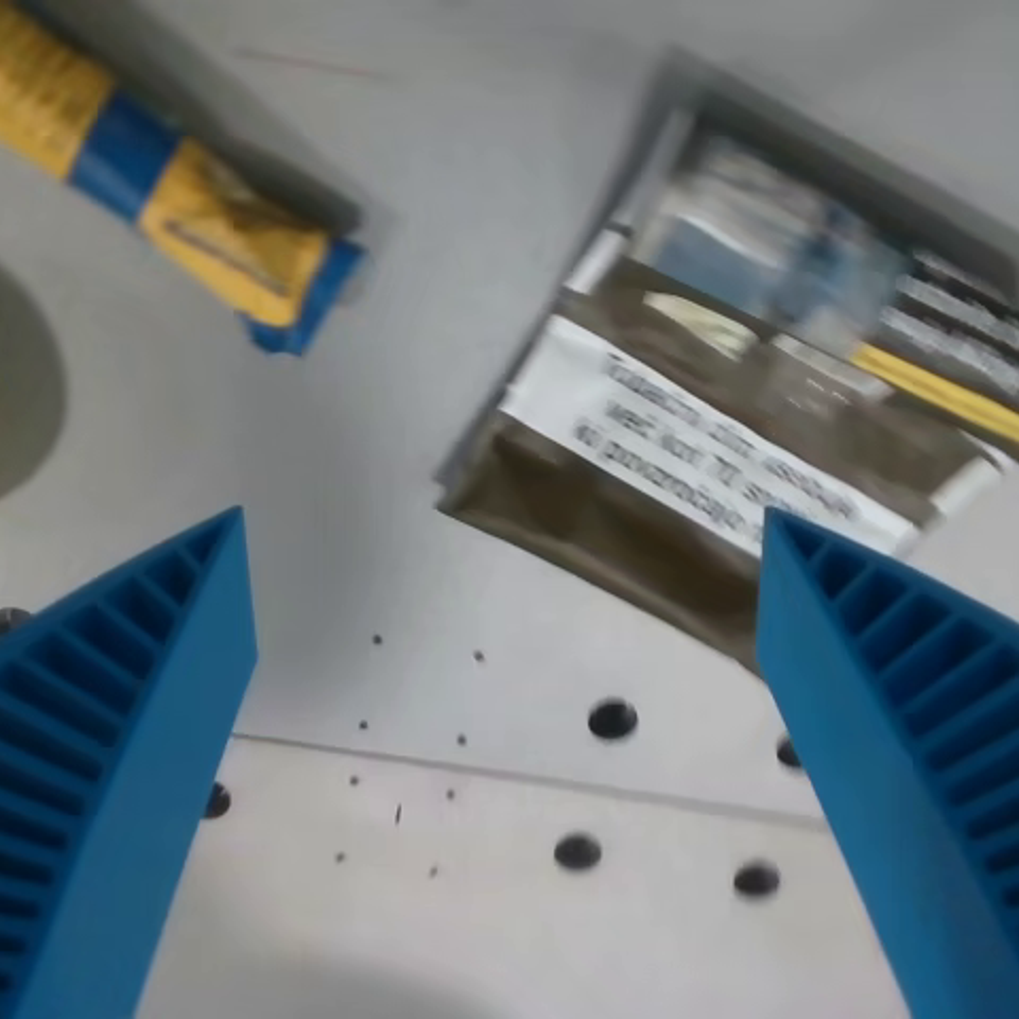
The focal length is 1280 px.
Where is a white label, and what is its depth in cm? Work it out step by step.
Position in the image: (676, 442)
Opposite edges: (681, 512), (735, 421)
Size in pixels = √((735 - 681)² + (512 - 421)²) = 106 px
Actual size ≈ 3.4 cm
Distance = focal length × actual size / size in pixels = 1280 × 3.4 / 106 = 41.1 cm
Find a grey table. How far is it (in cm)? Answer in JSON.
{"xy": [463, 701], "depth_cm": 45.6}
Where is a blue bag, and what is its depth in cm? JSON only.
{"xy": [124, 149], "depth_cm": 34.3}
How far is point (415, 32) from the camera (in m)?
0.361
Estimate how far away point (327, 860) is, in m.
0.486
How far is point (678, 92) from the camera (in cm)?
36.9
